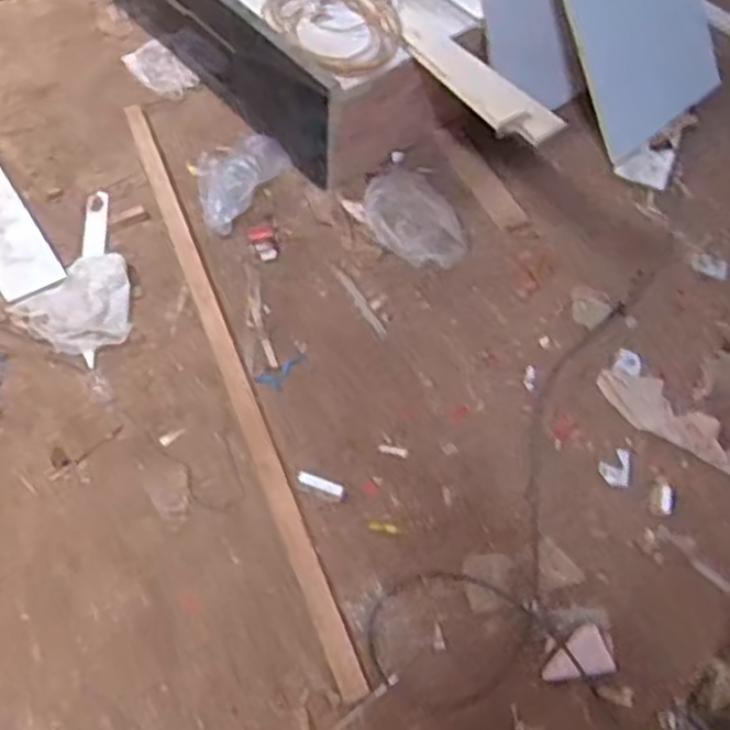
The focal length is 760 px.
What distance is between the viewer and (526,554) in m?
1.59

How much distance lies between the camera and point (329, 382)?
180.7 centimetres

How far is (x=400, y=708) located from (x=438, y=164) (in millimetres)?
1433

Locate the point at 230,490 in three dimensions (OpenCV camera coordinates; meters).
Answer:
(-0.293, 0.274, 1.649)

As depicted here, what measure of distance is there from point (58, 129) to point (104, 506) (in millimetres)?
1215

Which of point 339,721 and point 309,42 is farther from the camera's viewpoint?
point 309,42

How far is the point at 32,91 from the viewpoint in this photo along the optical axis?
90.71 inches

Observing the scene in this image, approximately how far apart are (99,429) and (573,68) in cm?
155.9

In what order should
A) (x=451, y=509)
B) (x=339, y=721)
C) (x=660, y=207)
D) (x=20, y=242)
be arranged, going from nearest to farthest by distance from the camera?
1. (x=339, y=721)
2. (x=451, y=509)
3. (x=20, y=242)
4. (x=660, y=207)

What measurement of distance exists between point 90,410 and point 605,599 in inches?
47.05

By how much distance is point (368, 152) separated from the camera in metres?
2.10

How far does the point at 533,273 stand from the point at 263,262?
71.2 centimetres

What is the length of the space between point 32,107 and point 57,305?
2.554ft

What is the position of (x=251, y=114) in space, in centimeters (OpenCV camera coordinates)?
(-31.8, -70.0, 212.4)

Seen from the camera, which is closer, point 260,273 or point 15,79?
point 260,273

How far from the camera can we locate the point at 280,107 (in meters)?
2.01

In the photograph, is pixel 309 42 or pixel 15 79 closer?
pixel 309 42

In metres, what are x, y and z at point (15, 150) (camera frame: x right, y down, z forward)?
(-0.996, -0.613, 2.166)

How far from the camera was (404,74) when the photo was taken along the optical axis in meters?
1.96

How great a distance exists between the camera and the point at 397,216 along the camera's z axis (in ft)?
6.58

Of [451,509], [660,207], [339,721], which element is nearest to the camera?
[339,721]

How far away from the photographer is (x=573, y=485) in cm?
168.2

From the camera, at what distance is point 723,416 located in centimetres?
183.8
